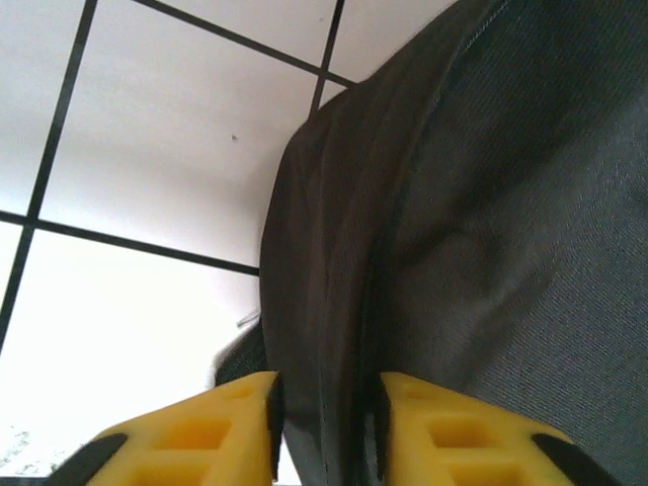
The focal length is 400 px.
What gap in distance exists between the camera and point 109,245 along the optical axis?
16.4 centimetres

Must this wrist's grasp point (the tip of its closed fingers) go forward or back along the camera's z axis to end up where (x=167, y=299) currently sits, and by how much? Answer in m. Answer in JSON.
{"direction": "forward", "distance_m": 0.078}

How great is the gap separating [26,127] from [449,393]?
0.174 metres

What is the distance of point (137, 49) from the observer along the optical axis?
0.165 metres

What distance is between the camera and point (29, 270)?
0.154 meters

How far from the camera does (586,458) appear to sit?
59 mm

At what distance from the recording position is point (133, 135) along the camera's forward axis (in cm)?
16.5

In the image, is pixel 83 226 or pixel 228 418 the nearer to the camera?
pixel 228 418

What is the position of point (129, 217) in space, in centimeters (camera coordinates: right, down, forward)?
(-8.0, -1.2, 16.6)

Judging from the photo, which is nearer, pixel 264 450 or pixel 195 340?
pixel 264 450

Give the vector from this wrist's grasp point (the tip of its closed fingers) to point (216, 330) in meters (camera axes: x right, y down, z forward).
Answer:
(-0.049, 0.004, 0.086)

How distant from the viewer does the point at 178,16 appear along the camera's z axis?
0.556ft

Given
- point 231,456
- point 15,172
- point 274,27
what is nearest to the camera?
point 231,456

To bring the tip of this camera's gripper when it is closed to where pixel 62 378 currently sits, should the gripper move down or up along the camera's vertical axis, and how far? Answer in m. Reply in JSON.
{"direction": "down", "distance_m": 0.019}

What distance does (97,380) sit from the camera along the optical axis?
0.164 metres

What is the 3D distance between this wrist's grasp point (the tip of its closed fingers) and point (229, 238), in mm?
104

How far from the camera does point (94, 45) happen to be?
0.522ft

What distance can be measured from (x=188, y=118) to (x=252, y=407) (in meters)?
0.138

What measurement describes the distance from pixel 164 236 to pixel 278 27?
109 millimetres

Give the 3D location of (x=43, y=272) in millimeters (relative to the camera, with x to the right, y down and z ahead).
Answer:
(-110, 11, 156)

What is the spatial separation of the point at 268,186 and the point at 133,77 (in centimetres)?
7.2

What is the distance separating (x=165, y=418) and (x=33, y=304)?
12.1cm

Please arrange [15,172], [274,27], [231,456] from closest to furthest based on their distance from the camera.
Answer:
1. [231,456]
2. [15,172]
3. [274,27]

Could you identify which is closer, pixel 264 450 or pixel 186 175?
pixel 264 450

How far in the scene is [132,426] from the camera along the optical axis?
0.067 meters

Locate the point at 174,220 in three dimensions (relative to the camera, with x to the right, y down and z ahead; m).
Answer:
(-0.063, -0.011, 0.172)

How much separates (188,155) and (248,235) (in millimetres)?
43
